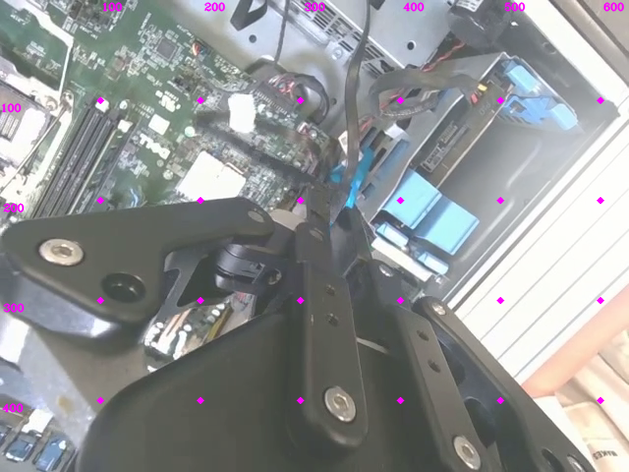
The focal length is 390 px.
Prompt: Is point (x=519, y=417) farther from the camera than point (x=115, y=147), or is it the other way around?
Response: point (x=115, y=147)

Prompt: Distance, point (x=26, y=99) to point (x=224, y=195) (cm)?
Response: 16.6

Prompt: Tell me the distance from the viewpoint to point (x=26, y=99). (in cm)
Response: 29.7

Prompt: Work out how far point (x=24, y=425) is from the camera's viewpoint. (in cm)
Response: 27.7

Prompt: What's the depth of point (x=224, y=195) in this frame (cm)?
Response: 33.3

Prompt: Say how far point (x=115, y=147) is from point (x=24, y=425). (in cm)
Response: 21.5

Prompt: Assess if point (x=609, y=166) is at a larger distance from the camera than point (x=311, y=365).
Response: Yes

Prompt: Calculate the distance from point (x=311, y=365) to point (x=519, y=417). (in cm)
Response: 5.1

